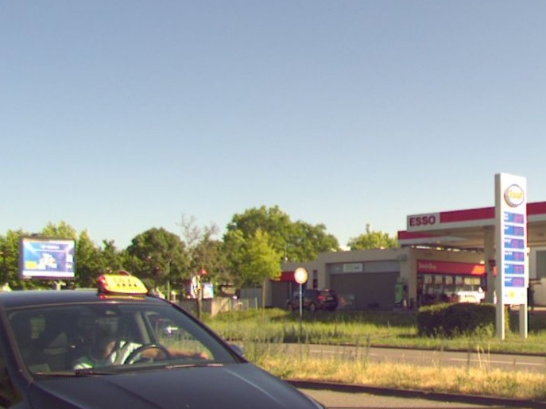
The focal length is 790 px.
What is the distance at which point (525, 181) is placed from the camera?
31743 mm

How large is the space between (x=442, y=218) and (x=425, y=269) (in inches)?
488

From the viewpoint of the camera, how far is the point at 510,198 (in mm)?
30397

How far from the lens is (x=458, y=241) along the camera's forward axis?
50403mm

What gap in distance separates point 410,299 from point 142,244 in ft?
101

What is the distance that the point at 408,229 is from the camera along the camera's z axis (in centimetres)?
4525

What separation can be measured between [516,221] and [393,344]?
7.15 m

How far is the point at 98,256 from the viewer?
238 ft

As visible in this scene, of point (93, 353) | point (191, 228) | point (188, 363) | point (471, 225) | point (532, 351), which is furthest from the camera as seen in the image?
point (191, 228)

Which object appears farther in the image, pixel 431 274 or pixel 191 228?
pixel 431 274

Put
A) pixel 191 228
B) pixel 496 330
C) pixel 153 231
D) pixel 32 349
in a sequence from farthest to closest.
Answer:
pixel 153 231, pixel 191 228, pixel 496 330, pixel 32 349

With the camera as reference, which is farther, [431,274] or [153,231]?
[153,231]

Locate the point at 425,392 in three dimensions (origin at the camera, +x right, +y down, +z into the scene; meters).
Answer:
(2.09, 2.52, 10.60)

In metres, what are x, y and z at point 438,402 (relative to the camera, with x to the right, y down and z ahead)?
(2.20, 2.57, 10.26)

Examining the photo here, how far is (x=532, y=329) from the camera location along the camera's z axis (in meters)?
33.9

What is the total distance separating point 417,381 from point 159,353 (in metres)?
5.92

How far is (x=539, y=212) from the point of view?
38.4 m

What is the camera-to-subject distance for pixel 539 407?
362 inches

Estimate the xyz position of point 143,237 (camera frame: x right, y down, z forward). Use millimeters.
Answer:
(-11596, 3009, 76325)

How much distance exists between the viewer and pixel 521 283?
30.7 m

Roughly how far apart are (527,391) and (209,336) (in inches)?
222

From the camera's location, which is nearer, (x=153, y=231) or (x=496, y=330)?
(x=496, y=330)

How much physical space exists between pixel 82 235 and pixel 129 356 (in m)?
70.9
